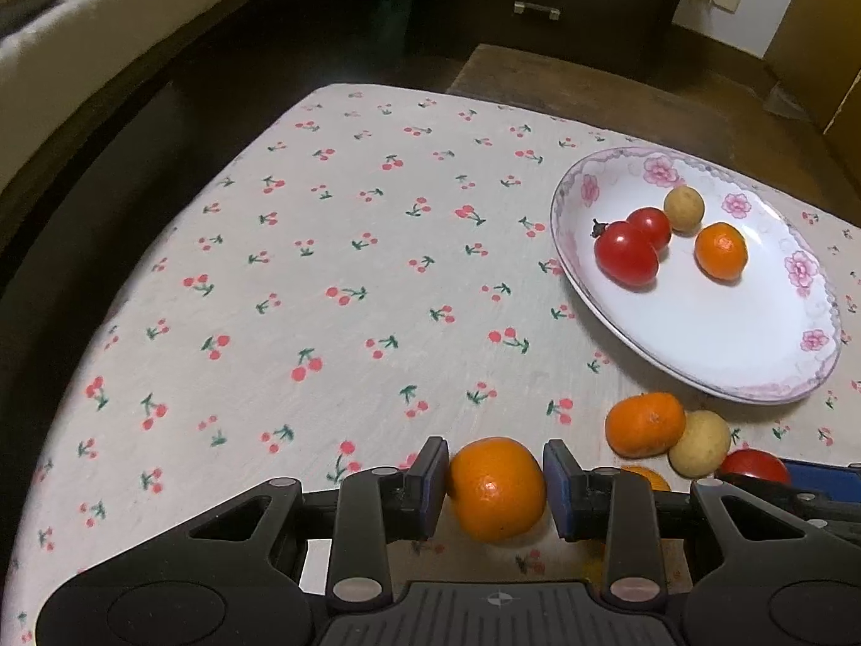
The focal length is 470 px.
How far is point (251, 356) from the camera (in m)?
0.195
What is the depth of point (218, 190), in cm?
24.7
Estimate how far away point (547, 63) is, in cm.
43.6
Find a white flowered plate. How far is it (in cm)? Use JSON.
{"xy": [753, 352], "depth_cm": 24.1}
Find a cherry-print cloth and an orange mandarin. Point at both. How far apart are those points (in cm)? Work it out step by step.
Cherry-print cloth: at (350, 295), depth ≈ 22.3 cm
Orange mandarin: at (496, 487), depth ≈ 13.7 cm
Offset across the image ≈ 9.8 cm
Depth offset = 22.3 - 13.7 = 8.6 cm
Distance = sqrt(offset across the image^2 + depth offset^2) = sqrt(9.8^2 + 8.6^2) = 13.0 cm
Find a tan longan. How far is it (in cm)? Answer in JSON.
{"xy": [685, 208], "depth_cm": 26.8}
